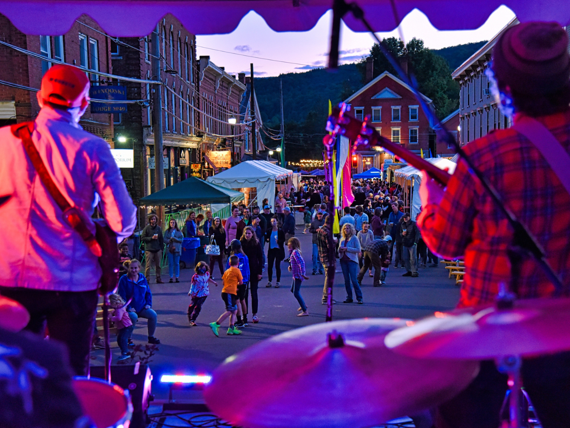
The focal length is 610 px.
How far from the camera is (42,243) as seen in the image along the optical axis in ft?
8.98

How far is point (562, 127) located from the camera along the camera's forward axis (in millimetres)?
2098

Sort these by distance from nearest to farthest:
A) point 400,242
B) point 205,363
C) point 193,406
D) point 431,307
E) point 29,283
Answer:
point 29,283 < point 193,406 < point 205,363 < point 431,307 < point 400,242

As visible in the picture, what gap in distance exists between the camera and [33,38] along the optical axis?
62.8 feet

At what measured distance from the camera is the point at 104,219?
2891 mm

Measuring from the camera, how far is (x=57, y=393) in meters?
1.13

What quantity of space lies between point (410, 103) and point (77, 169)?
6413 cm

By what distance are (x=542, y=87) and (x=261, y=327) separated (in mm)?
9591

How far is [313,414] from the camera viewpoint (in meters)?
1.57

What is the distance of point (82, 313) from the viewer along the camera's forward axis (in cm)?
279

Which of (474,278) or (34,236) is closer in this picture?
(474,278)

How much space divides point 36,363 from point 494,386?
1.53 metres

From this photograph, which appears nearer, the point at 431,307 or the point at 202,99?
the point at 431,307

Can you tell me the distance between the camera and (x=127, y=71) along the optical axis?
32.1 meters

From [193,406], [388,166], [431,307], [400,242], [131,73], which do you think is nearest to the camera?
[193,406]

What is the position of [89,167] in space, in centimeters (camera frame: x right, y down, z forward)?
(-90, -22, 281)

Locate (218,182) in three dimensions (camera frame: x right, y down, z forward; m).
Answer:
(-2.81, -1.32, 25.76)

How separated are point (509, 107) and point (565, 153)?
27 cm

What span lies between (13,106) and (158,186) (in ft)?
16.3

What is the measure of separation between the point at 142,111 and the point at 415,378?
31876 mm

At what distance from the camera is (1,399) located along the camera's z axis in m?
1.07

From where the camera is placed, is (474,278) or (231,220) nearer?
(474,278)

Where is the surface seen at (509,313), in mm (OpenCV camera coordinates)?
(588, 261, 1598)
